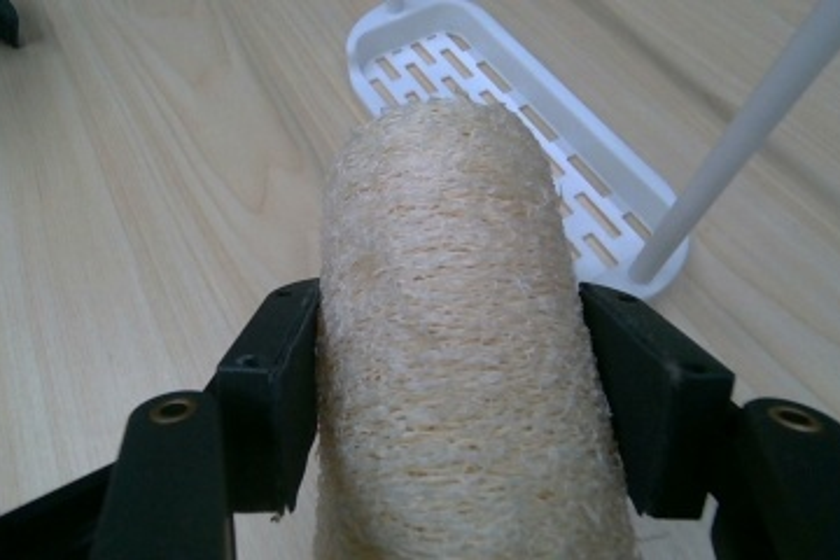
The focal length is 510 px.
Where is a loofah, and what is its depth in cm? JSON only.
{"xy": [472, 472], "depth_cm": 6.7}
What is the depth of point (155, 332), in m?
0.172
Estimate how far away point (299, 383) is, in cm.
7.9
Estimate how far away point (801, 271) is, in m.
0.171
